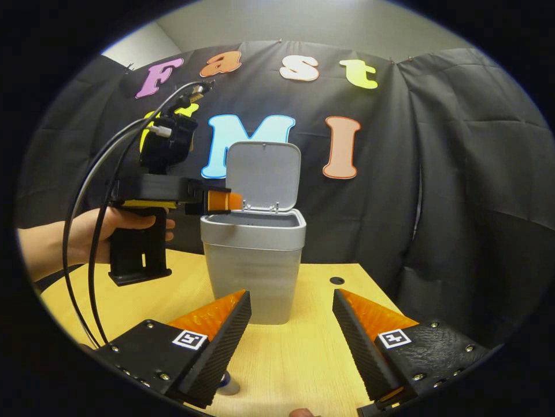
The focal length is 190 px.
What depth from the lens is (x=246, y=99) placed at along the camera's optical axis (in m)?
0.638

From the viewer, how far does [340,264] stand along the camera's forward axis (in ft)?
2.307

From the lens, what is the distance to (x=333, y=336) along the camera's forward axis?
310mm

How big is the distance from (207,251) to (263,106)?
2.121ft

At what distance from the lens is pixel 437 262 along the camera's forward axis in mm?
474

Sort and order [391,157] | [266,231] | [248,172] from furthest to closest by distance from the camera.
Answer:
[391,157], [248,172], [266,231]

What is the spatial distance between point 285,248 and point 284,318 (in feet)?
0.715

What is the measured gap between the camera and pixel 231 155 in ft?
1.477

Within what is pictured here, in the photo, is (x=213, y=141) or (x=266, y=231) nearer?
(x=266, y=231)

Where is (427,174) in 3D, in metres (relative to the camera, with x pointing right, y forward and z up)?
(0.594, 0.540, 0.162)

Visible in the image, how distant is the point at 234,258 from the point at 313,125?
0.618 m

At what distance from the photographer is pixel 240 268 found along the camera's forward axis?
328 mm

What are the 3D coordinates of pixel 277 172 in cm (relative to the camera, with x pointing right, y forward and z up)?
(0.0, 46.9, 10.7)

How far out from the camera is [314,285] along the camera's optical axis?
0.545 metres

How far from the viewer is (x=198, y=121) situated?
648 millimetres

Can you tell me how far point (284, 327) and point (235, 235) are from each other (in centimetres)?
28.3

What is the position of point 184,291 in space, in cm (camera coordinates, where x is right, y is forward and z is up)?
(-28.2, 44.0, -27.2)

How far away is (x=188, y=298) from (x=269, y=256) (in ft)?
1.041

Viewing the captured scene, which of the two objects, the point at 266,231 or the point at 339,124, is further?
the point at 339,124

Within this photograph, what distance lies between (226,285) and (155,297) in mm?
273

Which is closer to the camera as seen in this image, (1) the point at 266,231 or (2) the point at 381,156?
(1) the point at 266,231

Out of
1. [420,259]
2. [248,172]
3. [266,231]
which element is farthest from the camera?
[420,259]

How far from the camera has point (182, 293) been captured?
42.8 centimetres
